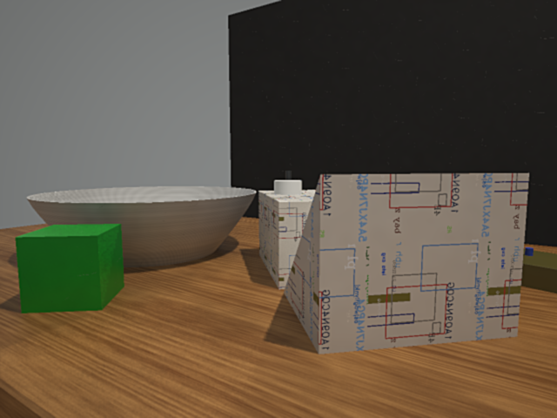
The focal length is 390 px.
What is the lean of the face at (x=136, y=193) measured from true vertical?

Approx. 28 deg.

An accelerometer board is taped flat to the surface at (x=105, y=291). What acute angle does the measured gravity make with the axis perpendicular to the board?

Approx. 90 deg.

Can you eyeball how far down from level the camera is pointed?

Approx. 7 deg.

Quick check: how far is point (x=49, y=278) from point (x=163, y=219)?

Approx. 110mm.

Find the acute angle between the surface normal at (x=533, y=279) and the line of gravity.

Approx. 90 deg.

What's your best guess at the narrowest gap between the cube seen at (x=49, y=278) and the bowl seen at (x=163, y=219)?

Approx. 19mm.

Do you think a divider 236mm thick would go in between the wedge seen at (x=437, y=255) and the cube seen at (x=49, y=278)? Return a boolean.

False

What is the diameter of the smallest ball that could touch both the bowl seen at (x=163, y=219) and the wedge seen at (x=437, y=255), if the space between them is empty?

Approx. 118mm.

